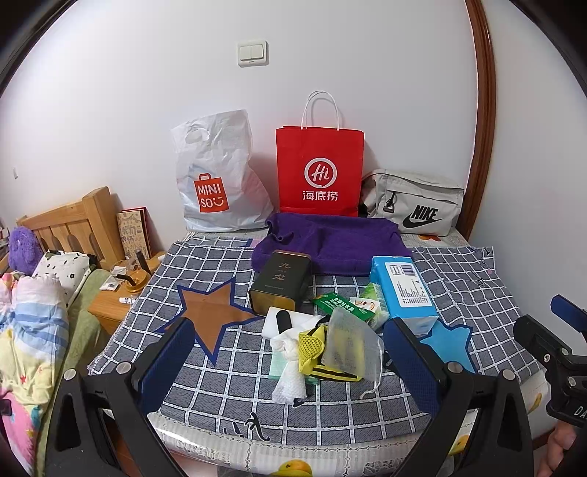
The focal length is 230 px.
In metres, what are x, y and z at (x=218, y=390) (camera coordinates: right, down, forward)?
(-0.102, 0.192, 0.267)

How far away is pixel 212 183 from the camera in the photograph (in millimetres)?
499

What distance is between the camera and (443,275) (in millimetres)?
458

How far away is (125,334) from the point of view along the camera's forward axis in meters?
0.318

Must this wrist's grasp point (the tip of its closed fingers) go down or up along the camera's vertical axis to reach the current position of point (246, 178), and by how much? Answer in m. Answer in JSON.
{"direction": "up", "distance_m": 0.220}

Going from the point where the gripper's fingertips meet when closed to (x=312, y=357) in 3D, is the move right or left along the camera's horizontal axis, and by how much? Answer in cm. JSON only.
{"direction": "right", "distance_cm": 2.7}

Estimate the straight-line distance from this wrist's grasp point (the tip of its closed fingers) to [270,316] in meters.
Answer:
0.215

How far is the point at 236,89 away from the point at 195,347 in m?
0.675

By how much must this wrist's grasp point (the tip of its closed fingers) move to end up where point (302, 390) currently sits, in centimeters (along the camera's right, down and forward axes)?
(1.7, 14.1, 12.5)

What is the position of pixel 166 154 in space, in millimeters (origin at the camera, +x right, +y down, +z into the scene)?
(-429, -349, 640)

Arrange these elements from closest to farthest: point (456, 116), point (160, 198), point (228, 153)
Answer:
1. point (228, 153)
2. point (456, 116)
3. point (160, 198)

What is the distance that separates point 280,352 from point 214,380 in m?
0.110

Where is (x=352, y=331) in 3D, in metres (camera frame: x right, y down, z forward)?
(0.087, 0.106, 0.295)

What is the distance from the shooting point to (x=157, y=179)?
694mm

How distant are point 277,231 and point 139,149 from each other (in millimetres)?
606

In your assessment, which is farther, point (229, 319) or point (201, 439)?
point (229, 319)

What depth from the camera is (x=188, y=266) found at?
19.47 inches

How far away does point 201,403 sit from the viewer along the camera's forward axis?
24.5cm

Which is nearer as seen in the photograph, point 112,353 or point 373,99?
point 112,353

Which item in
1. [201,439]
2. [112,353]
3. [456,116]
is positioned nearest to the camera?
[201,439]

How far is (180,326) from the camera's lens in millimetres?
91

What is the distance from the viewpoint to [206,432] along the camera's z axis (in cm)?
21.0

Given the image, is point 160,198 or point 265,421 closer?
point 265,421

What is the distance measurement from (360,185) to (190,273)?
484 mm

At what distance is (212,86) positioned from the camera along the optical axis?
516 mm

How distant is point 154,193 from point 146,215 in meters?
0.115

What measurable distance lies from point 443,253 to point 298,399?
538 millimetres
